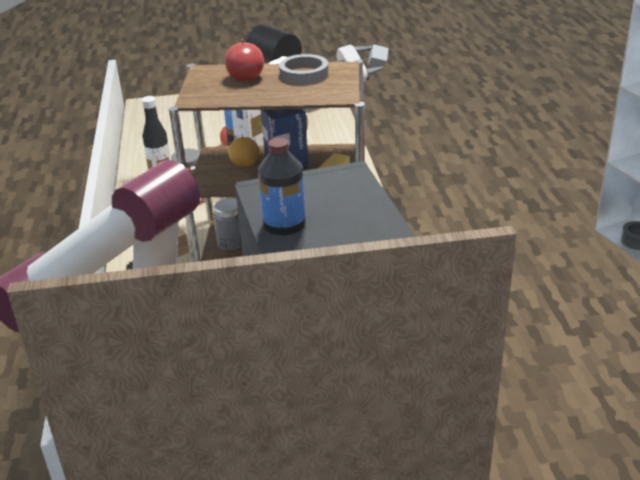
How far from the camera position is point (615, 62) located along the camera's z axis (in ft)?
13.728

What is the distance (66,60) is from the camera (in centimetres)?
450.0

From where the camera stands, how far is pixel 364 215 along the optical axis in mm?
1374

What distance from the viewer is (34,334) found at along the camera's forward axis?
3.642 feet

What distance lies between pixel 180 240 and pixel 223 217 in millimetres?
115

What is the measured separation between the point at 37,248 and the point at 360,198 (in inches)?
75.29

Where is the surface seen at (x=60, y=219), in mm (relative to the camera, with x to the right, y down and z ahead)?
(-980, -77, 3151)

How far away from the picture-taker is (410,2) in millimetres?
5072

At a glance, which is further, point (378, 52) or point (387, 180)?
point (387, 180)

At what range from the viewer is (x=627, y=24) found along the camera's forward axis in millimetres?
4618

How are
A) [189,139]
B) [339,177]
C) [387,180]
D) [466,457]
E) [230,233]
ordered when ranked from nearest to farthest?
[466,457], [339,177], [230,233], [189,139], [387,180]

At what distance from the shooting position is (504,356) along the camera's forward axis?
7.960 feet

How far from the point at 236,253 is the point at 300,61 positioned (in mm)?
436

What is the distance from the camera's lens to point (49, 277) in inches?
51.68

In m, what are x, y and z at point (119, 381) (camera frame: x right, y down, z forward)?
(-0.283, 0.199, 1.176)

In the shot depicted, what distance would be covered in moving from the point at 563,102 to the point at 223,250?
2484mm
